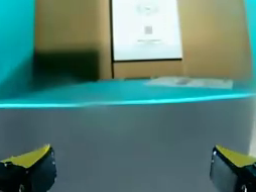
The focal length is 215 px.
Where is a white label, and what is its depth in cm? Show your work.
Location: (144, 13)
Endpoints: (112, 15), (177, 13)
Span in the image = sqrt((177 - 112)^2 + (15 - 13)^2) = 65 px
Physical span: about 11.0 cm
Depth = focal length * physical span / span in the image = 215 * 11.0 / 65 = 36.4 cm
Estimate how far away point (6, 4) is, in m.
0.247
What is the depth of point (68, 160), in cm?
35.0
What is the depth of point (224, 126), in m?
0.350
